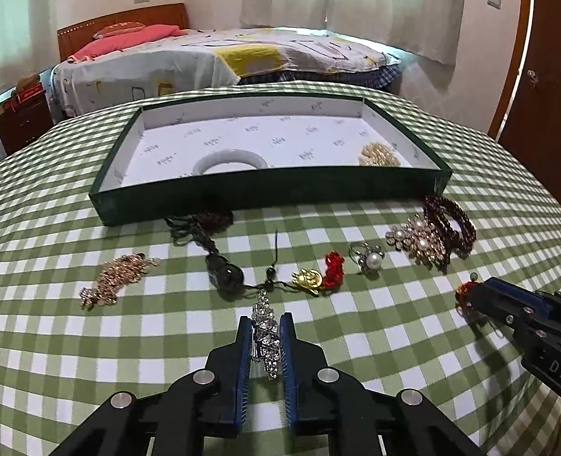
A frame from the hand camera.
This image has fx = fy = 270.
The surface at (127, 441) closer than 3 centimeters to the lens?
No.
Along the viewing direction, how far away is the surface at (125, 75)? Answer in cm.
About 76.7 centimeters.
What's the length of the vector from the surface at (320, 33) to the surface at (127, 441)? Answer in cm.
About 214.2 centimeters.
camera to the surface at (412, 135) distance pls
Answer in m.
About 0.290 meters.
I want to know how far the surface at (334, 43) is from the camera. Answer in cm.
About 117.9 centimeters.
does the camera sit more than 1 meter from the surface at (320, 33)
Yes.
